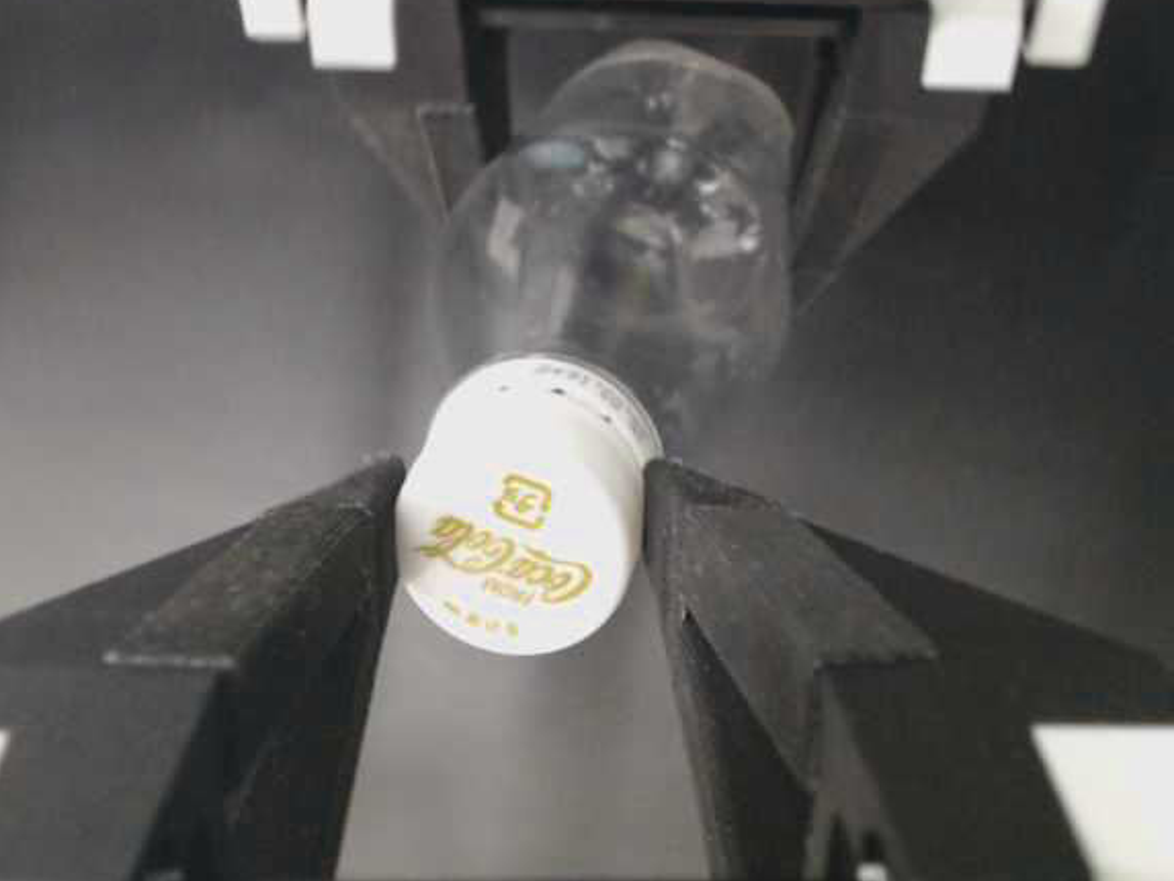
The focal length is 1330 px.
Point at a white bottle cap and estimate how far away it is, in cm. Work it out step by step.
Pixel: (523, 531)
Endpoints: (495, 653), (550, 359)
Size in the image = √((550 − 495)² + (653 − 359)²) = 299 px
Real size ≈ 3.6 cm
Distance = focal length × real size / size in the image = 1330 × 3.6 / 299 = 16.0 cm
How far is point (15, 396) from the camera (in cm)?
40.8
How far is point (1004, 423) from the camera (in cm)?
34.4
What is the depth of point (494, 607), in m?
0.16
